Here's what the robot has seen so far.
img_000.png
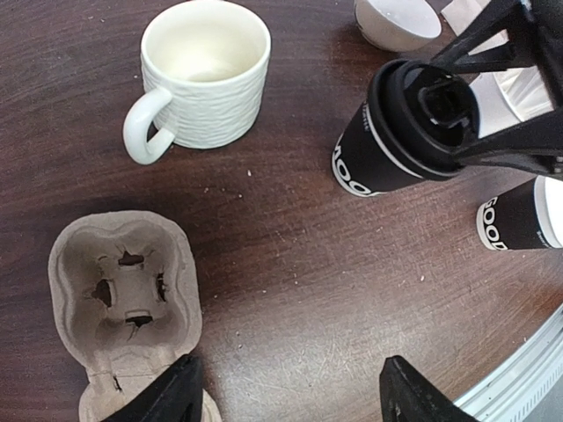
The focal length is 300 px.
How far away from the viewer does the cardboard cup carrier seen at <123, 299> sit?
~19.8 centimeters

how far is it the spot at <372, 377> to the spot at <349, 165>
~19.0 centimeters

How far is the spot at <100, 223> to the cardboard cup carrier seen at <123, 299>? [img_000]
~6.7 centimeters

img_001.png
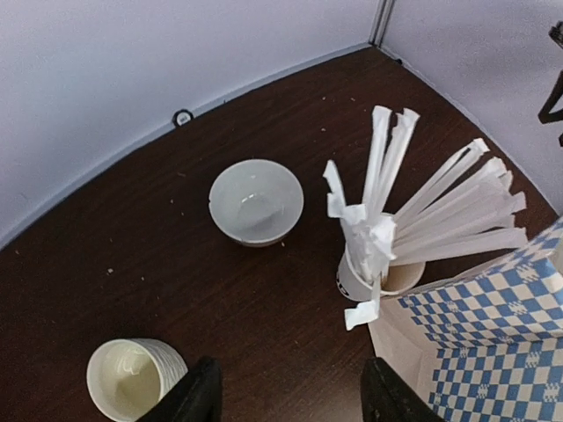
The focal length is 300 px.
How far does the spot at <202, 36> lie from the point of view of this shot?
~41.2 centimeters

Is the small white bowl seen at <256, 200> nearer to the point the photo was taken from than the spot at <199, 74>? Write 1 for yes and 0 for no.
1

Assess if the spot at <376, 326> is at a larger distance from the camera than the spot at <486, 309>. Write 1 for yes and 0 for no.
1

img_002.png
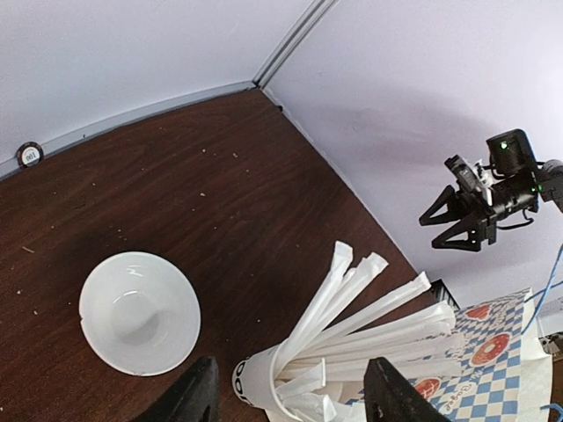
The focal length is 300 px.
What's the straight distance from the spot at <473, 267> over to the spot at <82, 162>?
~84.3 centimeters

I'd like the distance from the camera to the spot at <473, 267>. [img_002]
~65.5 centimeters

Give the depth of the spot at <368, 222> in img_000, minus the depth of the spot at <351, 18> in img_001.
-31.3 centimeters

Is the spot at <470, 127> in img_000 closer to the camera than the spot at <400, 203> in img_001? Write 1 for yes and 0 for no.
1

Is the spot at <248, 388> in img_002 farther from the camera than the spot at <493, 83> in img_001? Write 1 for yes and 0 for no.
0

